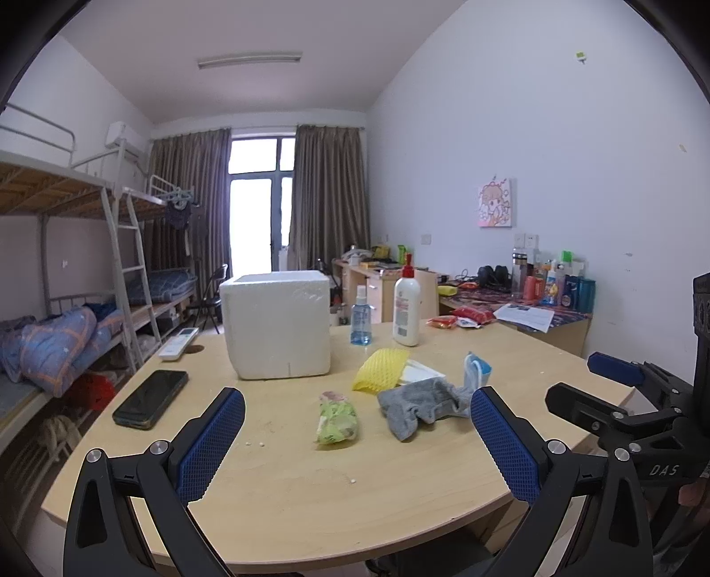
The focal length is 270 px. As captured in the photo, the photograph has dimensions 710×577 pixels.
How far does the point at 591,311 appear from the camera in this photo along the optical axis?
2.818ft

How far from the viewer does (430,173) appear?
2.090 metres

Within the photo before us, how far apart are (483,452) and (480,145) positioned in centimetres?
182.9

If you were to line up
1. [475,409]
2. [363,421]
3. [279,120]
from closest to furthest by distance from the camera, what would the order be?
[475,409]
[363,421]
[279,120]

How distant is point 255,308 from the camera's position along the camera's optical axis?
1.284 feet

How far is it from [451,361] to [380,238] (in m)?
3.022

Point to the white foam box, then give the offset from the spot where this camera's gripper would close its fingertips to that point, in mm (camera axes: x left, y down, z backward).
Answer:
(278,323), offset (120, -12, -275)

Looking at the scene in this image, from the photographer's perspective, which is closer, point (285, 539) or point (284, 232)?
point (285, 539)

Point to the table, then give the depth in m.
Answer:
[284, 510], 0.184 m

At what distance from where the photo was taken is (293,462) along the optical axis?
24.7 cm

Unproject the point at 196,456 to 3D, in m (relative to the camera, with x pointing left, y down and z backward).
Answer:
(0.050, 0.046, -0.065)

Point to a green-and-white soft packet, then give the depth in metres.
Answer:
(337, 424), 0.277 metres

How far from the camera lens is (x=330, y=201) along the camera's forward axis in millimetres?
3569

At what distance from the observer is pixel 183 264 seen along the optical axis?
3166 mm

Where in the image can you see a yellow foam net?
(380, 371)

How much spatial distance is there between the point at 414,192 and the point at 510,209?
50.06 inches

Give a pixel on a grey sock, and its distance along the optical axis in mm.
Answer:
[421,406], 307 mm

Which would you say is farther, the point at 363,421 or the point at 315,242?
the point at 315,242

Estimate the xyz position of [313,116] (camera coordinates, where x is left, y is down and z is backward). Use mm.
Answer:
(644, -2816, -3252)

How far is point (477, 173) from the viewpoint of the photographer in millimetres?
1522

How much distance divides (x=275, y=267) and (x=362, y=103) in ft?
9.017

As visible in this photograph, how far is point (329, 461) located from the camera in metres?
0.252
